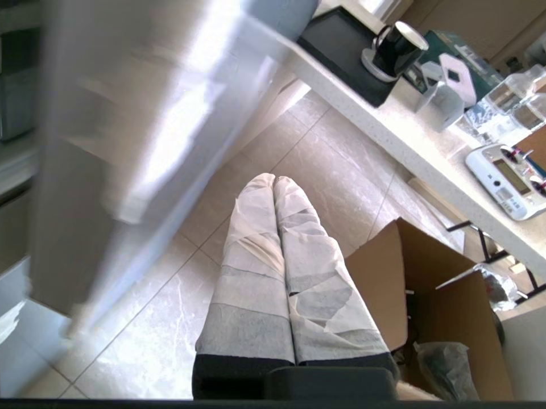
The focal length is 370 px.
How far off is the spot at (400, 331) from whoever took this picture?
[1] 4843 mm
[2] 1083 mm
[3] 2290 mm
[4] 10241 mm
[2] 1083 mm
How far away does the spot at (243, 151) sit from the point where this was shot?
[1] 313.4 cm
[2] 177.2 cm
[2] 177.2 cm
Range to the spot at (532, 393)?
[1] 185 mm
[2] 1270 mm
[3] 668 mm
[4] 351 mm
[2] 1270 mm
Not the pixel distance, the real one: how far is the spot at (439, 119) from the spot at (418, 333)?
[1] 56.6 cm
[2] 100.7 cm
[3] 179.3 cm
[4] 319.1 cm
[2] 100.7 cm
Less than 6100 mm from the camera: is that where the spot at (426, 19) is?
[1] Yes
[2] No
[1] Yes
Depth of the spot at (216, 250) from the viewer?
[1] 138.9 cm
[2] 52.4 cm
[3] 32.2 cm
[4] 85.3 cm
[1] 138.9 cm
